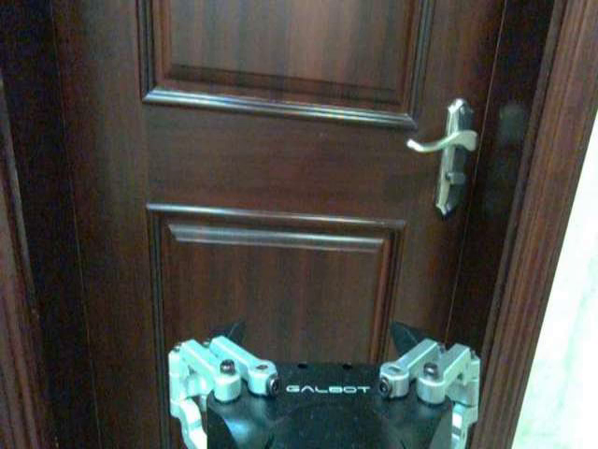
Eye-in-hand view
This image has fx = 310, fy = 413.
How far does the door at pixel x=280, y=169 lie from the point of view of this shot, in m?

0.513

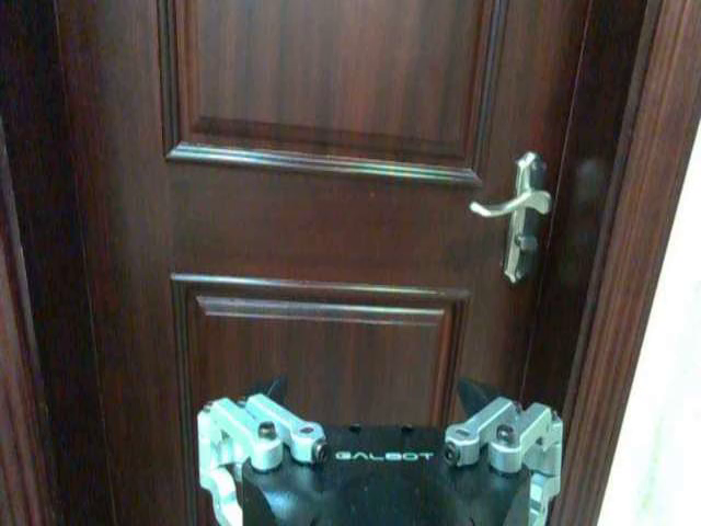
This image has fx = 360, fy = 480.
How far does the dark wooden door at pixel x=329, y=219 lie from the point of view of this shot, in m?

0.518

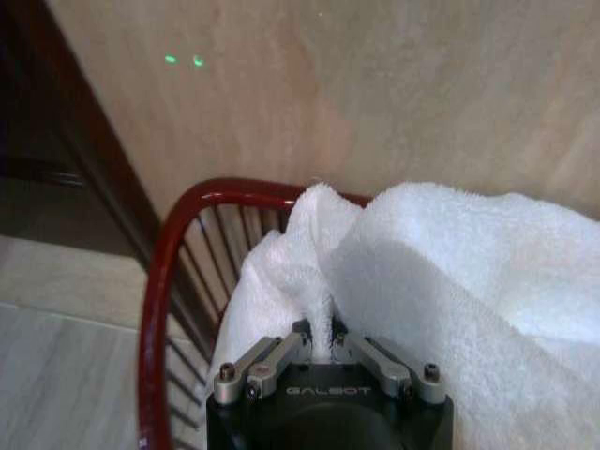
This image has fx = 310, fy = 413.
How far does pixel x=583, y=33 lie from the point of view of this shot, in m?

0.143

